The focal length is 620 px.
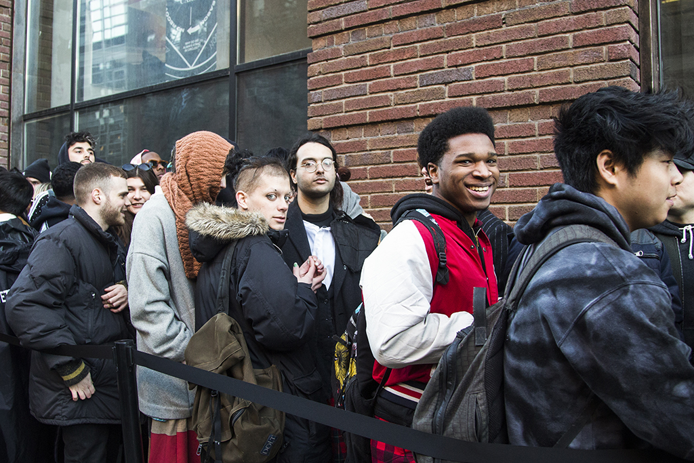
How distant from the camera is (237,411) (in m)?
2.20

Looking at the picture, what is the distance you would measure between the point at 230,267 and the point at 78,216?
3.65 feet

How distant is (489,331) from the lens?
5.22 ft

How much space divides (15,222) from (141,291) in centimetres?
138

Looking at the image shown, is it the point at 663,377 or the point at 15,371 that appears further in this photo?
the point at 15,371

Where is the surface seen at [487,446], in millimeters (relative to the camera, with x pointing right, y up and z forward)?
(333, -513, 1499)

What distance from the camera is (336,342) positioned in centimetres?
278

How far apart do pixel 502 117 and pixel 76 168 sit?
283 cm

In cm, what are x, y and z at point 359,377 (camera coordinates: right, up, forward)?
(4, -49, 208)

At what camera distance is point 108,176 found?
3.25 m

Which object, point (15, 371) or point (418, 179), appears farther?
point (418, 179)

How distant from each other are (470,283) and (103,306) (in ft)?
6.58

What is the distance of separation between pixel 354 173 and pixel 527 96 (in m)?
1.27

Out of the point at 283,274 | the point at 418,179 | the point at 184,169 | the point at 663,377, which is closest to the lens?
the point at 663,377

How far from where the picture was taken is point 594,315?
1.32 meters

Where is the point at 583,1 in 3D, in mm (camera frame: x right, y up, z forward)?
(1302, 1276, 3497)

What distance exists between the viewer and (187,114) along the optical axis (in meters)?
5.83

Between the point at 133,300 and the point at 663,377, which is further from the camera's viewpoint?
the point at 133,300

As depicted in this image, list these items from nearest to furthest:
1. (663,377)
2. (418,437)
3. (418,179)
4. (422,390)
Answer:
(663,377) → (418,437) → (422,390) → (418,179)

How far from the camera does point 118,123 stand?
256 inches

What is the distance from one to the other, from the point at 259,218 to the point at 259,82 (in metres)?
3.01

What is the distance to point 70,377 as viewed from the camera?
2.90m

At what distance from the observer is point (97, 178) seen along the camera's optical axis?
127 inches
